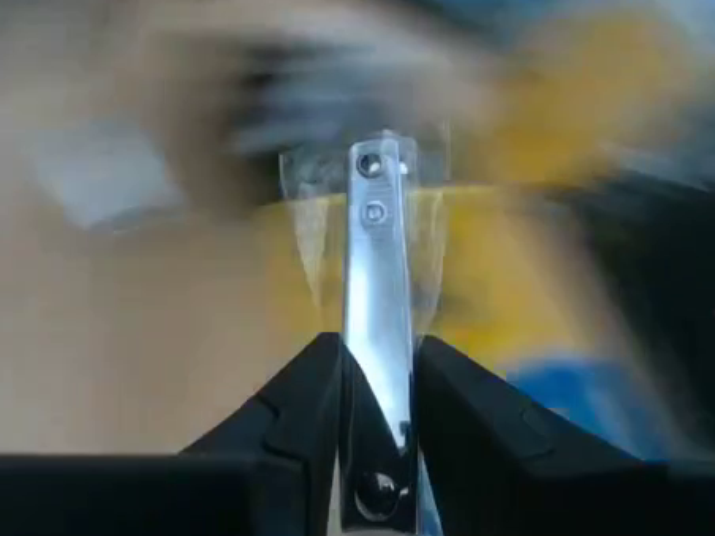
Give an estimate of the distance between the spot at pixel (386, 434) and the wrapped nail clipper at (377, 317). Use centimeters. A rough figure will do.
Around 2 cm.
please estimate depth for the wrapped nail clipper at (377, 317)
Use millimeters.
Around 100 mm.
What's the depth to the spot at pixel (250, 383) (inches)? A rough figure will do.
Around 10 in.
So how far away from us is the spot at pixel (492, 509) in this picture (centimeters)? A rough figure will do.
Around 7 cm.
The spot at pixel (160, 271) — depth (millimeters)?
Around 261 mm.
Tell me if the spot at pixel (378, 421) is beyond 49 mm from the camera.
Yes.
